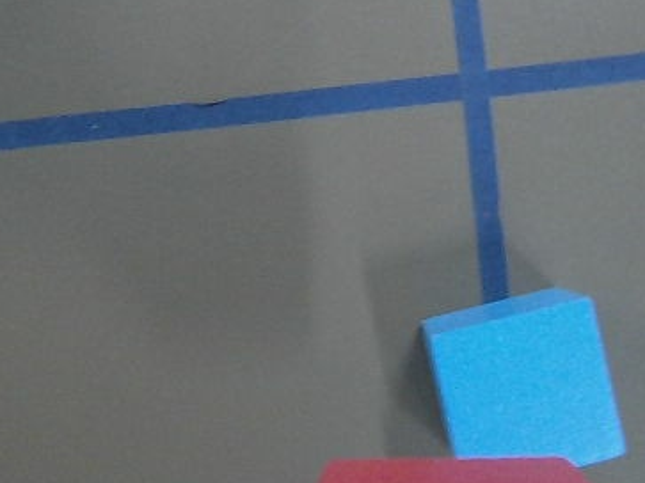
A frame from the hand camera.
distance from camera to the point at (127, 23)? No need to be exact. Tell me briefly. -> Measured from the camera, the point at (127, 23) is 30 centimeters away.
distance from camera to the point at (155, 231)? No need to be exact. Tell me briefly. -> Measured from the camera, the point at (155, 231) is 30 centimeters away.
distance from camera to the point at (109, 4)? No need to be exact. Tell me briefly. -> Measured from the camera, the point at (109, 4) is 30 centimeters away.
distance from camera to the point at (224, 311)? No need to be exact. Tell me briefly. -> Measured from the camera, the point at (224, 311) is 30 centimeters away.
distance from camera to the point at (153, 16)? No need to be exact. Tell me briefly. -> Measured from the camera, the point at (153, 16) is 30 centimeters away.
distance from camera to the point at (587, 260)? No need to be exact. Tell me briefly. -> Measured from the camera, the point at (587, 260) is 29 centimeters away.
